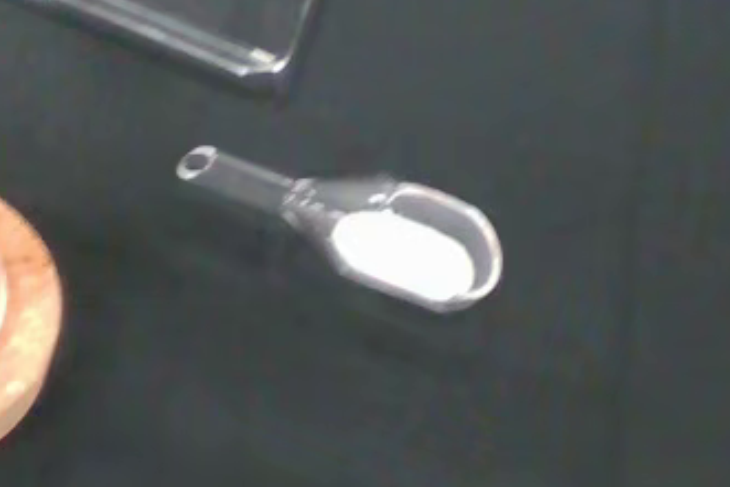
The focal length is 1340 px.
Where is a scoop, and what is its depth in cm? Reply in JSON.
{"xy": [391, 234], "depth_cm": 43.2}
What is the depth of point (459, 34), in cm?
49.5
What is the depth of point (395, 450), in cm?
41.1
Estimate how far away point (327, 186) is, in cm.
42.4
